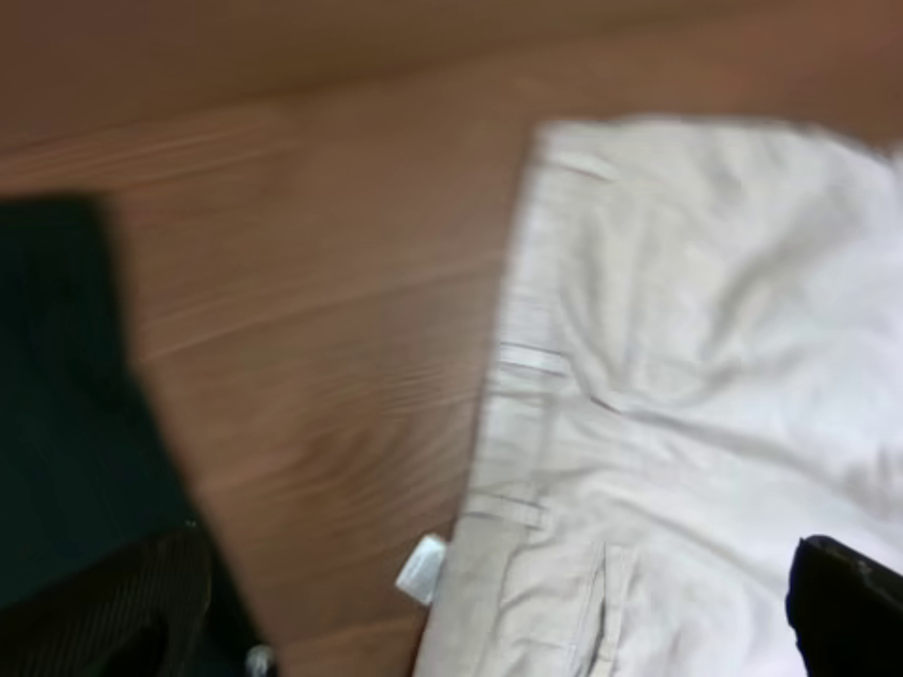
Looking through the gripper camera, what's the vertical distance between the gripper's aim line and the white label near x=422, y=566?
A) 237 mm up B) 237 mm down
B
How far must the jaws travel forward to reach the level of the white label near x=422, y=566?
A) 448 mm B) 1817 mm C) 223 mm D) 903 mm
C
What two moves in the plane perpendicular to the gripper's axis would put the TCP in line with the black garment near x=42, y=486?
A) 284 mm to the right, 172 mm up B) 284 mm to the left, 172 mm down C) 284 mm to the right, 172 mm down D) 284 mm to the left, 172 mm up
B
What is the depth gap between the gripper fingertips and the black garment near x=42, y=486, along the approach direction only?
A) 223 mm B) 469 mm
A
